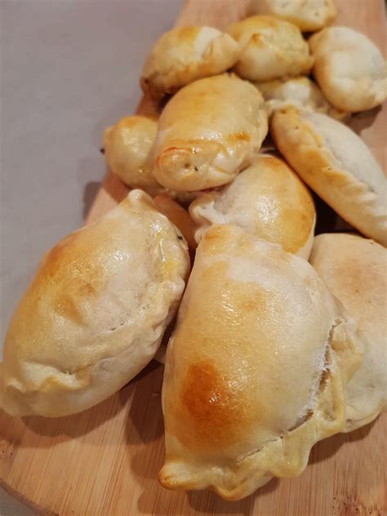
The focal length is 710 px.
How wide does the empanada located at (x=252, y=367) measure? No need to be exact.
8cm
What's the z-distance of the empanada located at (x=252, y=367) from the camera? No need to be exact.
30cm
